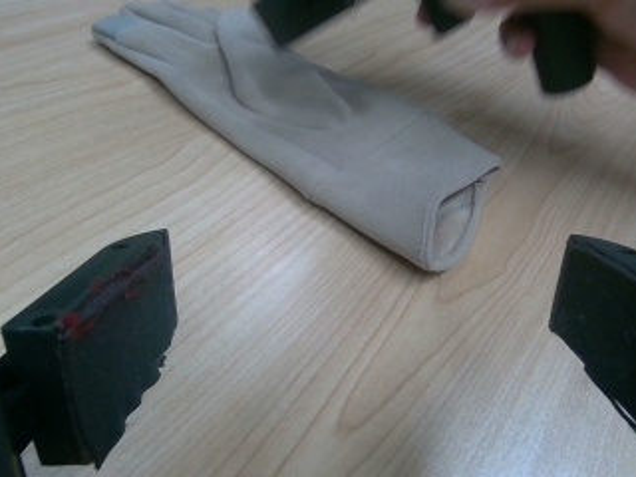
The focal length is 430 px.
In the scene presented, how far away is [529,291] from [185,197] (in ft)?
0.459

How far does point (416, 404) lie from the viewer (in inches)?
5.06

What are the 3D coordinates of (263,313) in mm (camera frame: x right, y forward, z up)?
(-18, 144, -25)

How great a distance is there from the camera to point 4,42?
245 millimetres

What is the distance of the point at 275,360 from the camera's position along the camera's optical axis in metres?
0.133

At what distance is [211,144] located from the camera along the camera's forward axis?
201 millimetres

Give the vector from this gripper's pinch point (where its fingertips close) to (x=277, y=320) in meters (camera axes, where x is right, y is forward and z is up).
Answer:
(-0.025, 0.029, -0.020)

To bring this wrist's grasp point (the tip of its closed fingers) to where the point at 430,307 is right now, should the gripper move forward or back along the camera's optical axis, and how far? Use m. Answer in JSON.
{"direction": "forward", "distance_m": 0.039}

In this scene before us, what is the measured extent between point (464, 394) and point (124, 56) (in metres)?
0.237

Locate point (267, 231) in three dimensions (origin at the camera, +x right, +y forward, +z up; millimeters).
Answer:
(-20, 168, 3)

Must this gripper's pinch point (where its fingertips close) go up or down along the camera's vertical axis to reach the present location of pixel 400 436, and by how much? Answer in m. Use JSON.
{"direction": "down", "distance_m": 0.049}

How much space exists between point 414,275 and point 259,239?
60 millimetres

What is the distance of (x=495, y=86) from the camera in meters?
0.271

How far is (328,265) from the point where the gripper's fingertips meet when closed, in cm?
4.8

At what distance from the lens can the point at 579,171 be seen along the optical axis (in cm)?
21.8

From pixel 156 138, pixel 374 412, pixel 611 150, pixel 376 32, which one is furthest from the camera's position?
pixel 376 32

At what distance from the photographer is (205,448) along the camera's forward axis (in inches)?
4.50

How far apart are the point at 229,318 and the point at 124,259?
0.219ft

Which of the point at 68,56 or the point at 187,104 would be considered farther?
the point at 68,56

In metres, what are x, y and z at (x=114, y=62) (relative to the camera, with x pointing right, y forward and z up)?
(-0.114, 0.242, 0.099)

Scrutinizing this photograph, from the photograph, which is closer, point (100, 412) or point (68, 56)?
point (100, 412)

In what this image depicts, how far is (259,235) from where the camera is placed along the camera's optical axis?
16.7 centimetres

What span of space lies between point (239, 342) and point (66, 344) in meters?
0.080

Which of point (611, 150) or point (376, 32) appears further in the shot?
point (376, 32)

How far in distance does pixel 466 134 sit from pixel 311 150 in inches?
3.54

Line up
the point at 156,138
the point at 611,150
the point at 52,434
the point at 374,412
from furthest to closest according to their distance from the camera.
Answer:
the point at 611,150 > the point at 156,138 > the point at 374,412 > the point at 52,434

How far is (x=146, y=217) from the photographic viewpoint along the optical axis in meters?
0.167
